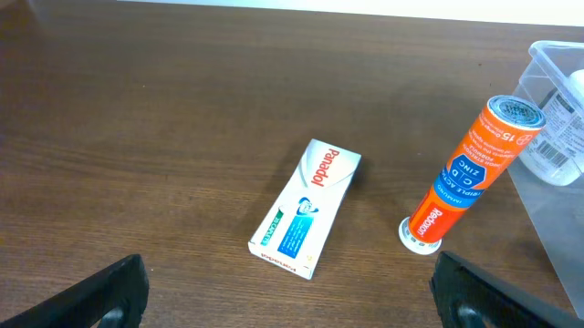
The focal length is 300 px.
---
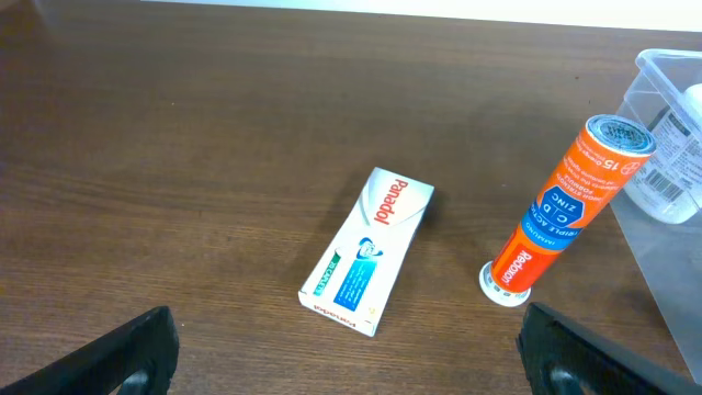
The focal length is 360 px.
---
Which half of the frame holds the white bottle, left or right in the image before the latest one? right
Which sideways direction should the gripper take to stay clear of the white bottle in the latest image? left
